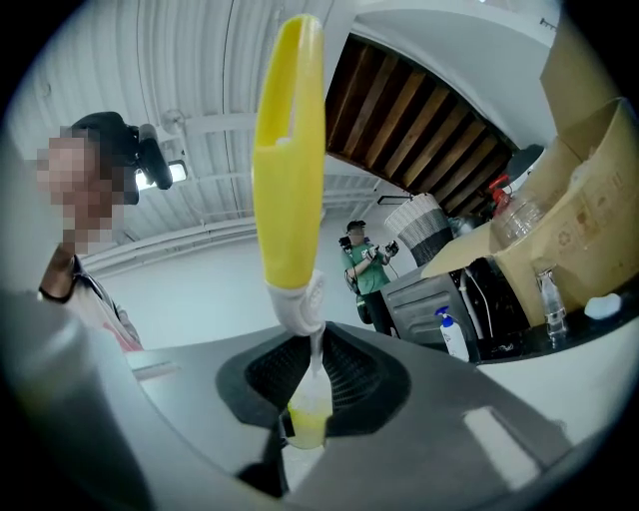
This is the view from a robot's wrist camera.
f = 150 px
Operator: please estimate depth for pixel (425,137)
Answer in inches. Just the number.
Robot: 47.0
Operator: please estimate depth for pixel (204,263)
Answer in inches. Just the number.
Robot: 72.6
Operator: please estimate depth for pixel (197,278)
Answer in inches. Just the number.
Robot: 67.9
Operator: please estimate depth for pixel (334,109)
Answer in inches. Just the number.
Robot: 48.3
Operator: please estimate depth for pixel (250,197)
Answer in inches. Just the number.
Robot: 72.1
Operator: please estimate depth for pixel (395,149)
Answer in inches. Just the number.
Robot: 57.1
